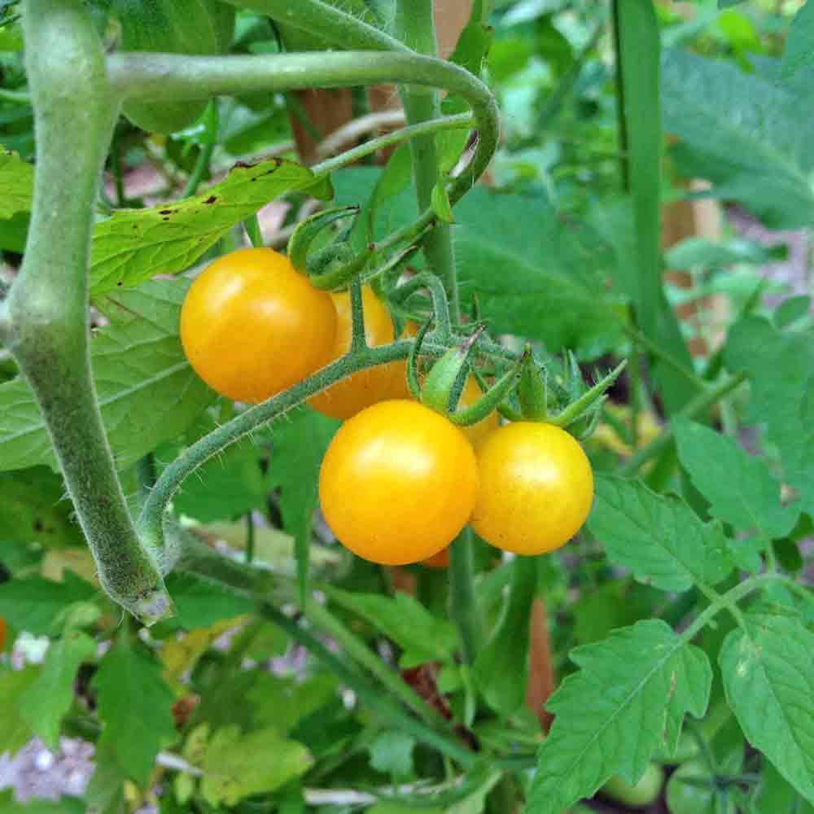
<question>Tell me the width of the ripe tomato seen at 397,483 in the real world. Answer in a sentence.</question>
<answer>The ripe tomato seen at 397,483 is roughly 2 centimetres across.</answer>
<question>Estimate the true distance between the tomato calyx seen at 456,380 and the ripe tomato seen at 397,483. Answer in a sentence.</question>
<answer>A straight line from the tomato calyx seen at 456,380 to the ripe tomato seen at 397,483 would be 2 centimetres long.</answer>
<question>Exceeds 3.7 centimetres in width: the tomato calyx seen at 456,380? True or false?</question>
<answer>false</answer>
